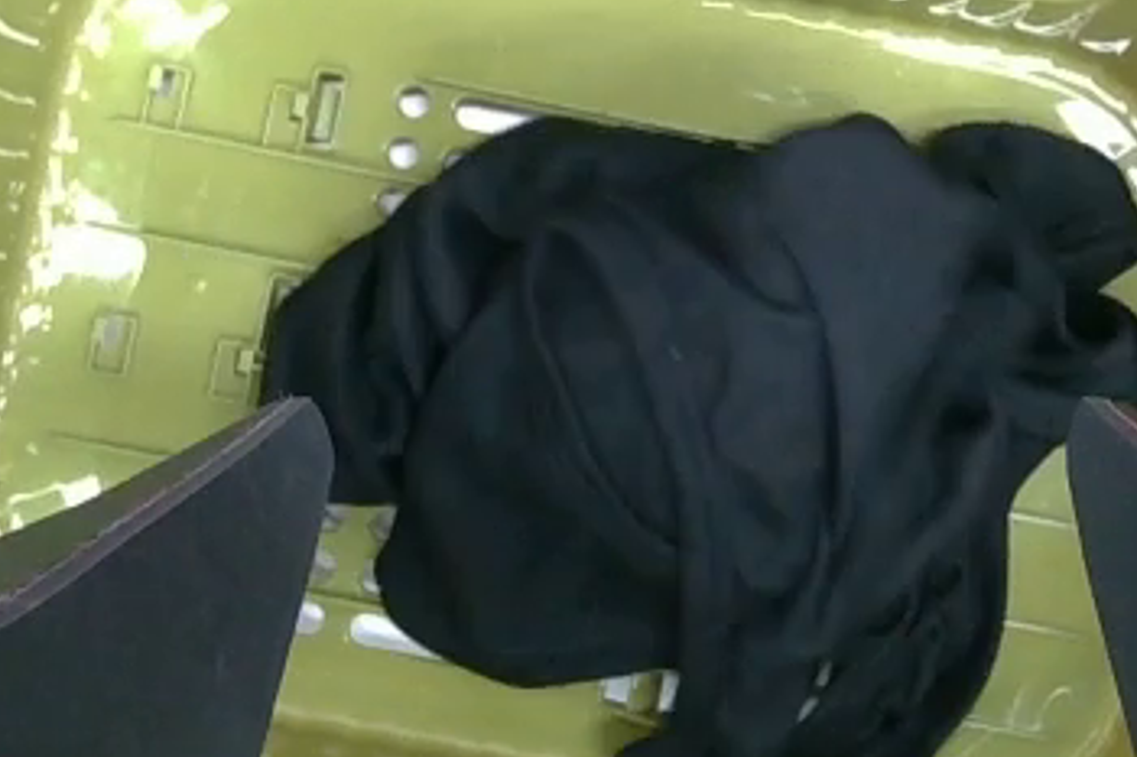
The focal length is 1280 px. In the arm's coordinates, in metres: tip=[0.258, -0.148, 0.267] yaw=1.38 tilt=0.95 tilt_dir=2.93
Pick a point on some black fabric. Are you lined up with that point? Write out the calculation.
Black fabric: pixel (696, 407)
Spot straight below the gripper: (693, 393)
Offset right in the picture: about 0.001 m
Offset up in the picture: about -0.003 m
Picture right, in the arm's axes = (cos(yaw), sin(yaw)) = (cos(1.38), sin(1.38)) = (0.190, 0.982)
Picture up, in the arm's axes = (-sin(yaw), cos(yaw)) = (-0.982, 0.190)
Move = offset right * picture right + offset up * picture up = 0.001 * (0.190, 0.982) + (-0.003) * (-0.982, 0.190) = (0.003, 0.000) m
New position = tip + move = (0.258, -0.148) + (0.003, 0.000) = (0.261, -0.148) m
Distance to move = sqrt(0.003^2 + 0.000^2) = 0.003 m
Lined up (within 0.02 m)? 0.003 < 0.02, so yes
